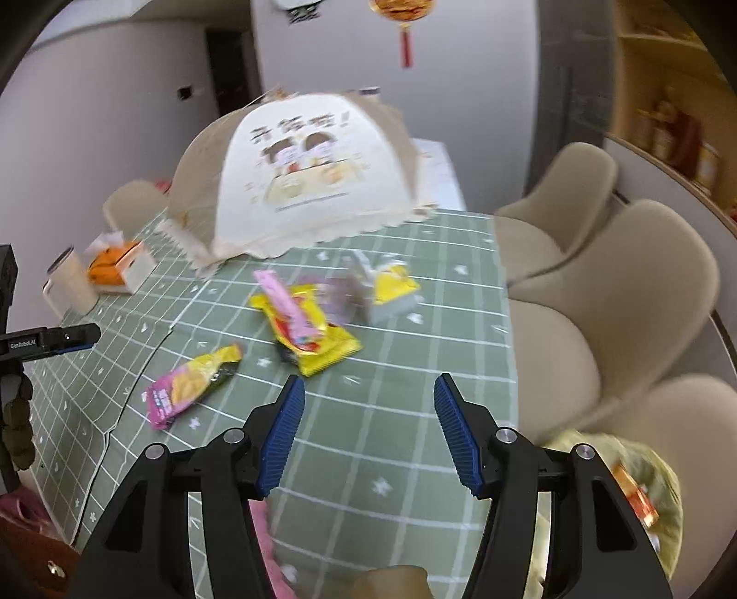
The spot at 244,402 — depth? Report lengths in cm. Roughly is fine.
The depth is 26 centimeters.

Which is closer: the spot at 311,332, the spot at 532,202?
Looks like the spot at 311,332.

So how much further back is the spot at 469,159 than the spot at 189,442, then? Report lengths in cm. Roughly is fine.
Something like 141 centimeters.

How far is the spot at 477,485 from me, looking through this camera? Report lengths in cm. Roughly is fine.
About 6 centimeters.

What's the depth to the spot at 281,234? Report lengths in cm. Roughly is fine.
43 centimeters from the camera.

